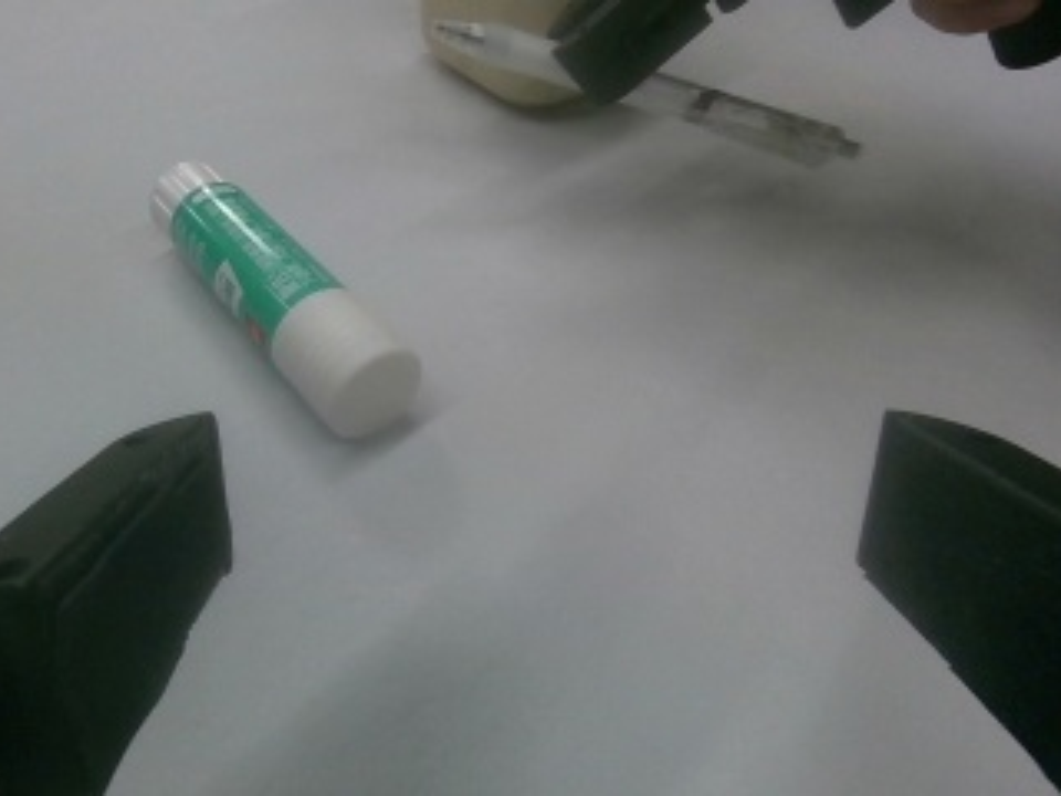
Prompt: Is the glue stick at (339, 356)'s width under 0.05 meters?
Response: Yes

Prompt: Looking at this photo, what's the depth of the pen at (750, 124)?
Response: It's roughly 23.8 centimeters from the lens.

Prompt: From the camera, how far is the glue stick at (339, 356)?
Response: Depth: 15.9 centimeters.

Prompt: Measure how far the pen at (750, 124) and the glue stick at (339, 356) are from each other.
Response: Straight line: 16.7 centimeters.

